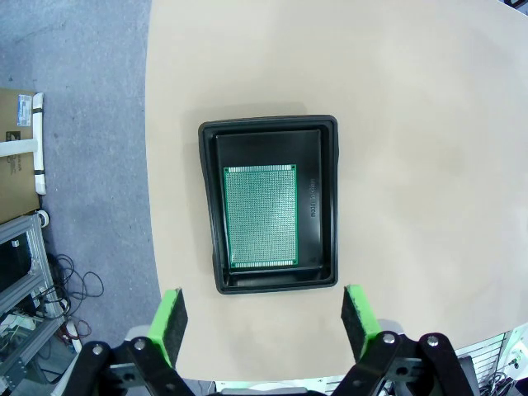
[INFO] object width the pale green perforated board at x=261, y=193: 7.7 centimeters.
